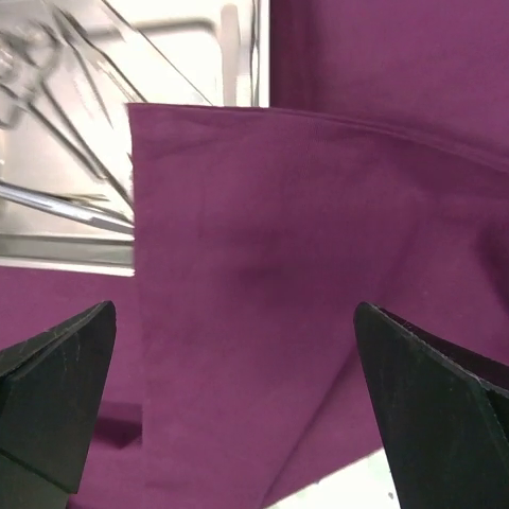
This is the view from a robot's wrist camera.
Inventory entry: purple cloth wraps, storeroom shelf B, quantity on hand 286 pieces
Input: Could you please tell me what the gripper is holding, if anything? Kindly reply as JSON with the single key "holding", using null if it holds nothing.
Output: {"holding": null}
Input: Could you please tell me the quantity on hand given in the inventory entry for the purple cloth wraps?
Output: The quantity on hand is 286 pieces.
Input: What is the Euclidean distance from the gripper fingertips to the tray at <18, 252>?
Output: ~0.171 m
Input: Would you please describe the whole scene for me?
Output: A large purple cloth fills most of the view, with one flap lying over part of a shiny metal tray at the upper left. Several slender metal instruments can be seen in the tray. Two dark gripper fingers reach in from the lower left and right, spread apart.
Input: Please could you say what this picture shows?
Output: The picture shows a gripper's open dark fingers above a purple cloth that partly covers a metal tray of instruments.
